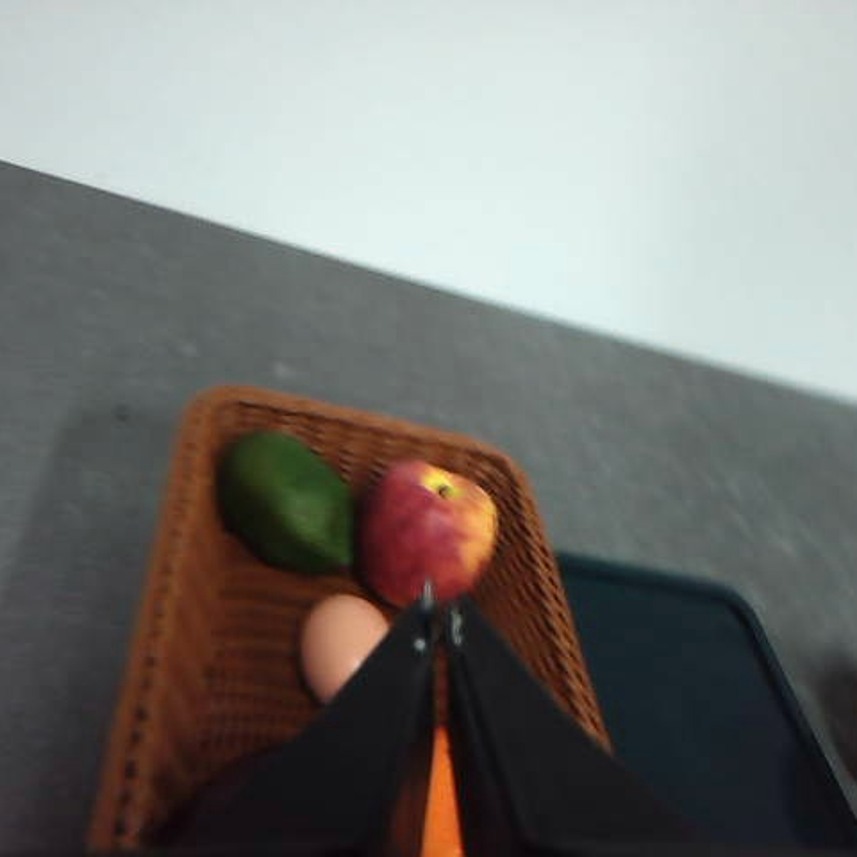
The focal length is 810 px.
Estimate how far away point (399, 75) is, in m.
0.637
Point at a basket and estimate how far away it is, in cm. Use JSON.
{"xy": [213, 695], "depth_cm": 35.2}
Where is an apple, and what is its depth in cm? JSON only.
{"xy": [427, 527], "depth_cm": 39.1}
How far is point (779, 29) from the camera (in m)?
0.653
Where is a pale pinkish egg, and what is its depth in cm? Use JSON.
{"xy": [343, 629], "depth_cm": 35.9}
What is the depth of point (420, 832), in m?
0.104
